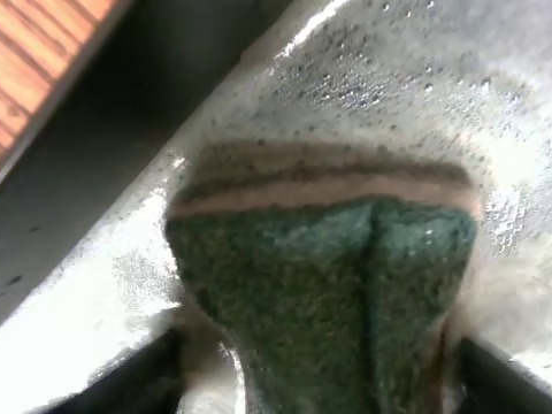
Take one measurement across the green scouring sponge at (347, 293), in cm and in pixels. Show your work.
Actual size ≈ 5.0 cm
Edges: (193, 293), (455, 293)
Size in pixels = 455 - 193 = 262 px
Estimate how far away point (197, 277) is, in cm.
7.0
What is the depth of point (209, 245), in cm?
6.7
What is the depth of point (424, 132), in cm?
7.0
